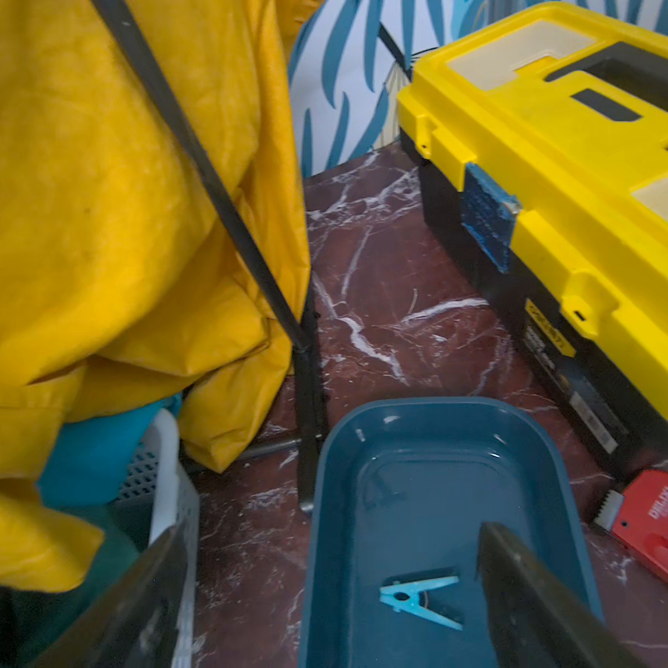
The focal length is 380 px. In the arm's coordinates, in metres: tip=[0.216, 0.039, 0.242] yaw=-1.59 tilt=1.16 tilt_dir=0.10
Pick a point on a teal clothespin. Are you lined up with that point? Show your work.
Teal clothespin: pixel (401, 594)
Going straight down, the gripper lands at: (417, 615)
Gap right in the picture ≈ -0.010 m
Gap up in the picture ≈ 0.012 m
Picture right, in the arm's axes = (cos(yaw), sin(yaw)) = (cos(-1.59), sin(-1.59)) = (-0.019, -1.000)
Picture up, in the arm's axes = (-sin(yaw), cos(yaw)) = (1.000, -0.019)
Move = gap right * picture right + gap up * picture up = -0.010 * (-0.019, -1.000) + 0.012 * (1.000, -0.019) = (0.012, 0.010) m
Target = tip + move = (0.216, 0.039) + (0.012, 0.010) = (0.228, 0.049) m
Distance to move = sqrt(0.012^2 + 0.010^2) = 0.016 m
Lined up (within 0.02 m)? 0.016 < 0.02, so yes
